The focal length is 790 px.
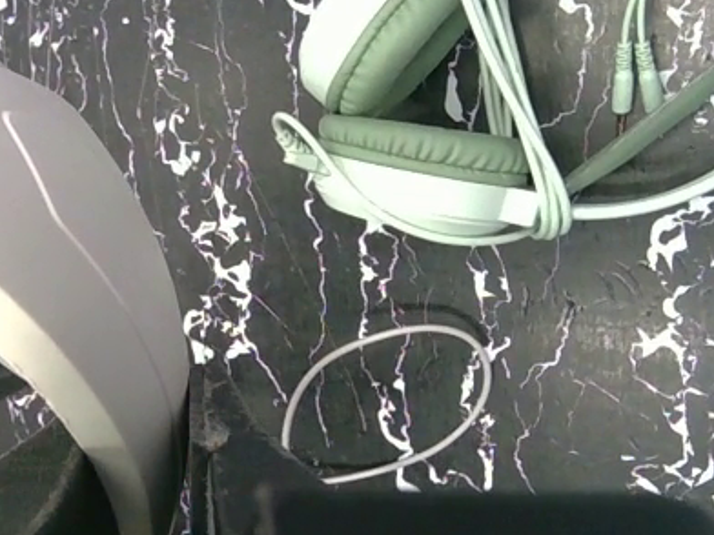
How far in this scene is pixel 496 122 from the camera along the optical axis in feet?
1.410

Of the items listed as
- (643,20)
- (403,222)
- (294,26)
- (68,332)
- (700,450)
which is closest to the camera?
(68,332)

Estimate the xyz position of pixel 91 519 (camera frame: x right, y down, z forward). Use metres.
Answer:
(-0.030, 0.029, 0.085)

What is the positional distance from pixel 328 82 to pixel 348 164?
4.0 cm

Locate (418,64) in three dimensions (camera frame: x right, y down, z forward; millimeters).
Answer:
(26, -93, 375)

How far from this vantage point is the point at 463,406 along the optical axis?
1.548 ft

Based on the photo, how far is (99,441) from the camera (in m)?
0.091

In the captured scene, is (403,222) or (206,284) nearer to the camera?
(403,222)

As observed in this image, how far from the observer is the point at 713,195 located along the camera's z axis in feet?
1.330

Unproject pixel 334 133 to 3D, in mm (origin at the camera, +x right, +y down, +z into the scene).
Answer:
(-12, -62, 372)

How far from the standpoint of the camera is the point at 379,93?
0.367 meters

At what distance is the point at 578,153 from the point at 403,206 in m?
0.114

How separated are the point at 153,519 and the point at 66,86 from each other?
50.0 centimetres

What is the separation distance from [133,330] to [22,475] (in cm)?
2.4

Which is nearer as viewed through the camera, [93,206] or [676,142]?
[93,206]

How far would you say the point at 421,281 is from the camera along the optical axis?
1.532ft

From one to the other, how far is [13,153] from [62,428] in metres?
0.037

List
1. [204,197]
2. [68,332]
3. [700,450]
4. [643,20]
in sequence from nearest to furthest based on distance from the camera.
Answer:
[68,332]
[643,20]
[700,450]
[204,197]

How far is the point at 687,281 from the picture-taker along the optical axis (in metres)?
0.416

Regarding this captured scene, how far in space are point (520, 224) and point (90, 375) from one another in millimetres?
310

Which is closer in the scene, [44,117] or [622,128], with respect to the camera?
[44,117]

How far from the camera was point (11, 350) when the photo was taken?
0.081 meters

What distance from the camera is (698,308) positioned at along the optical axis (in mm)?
417
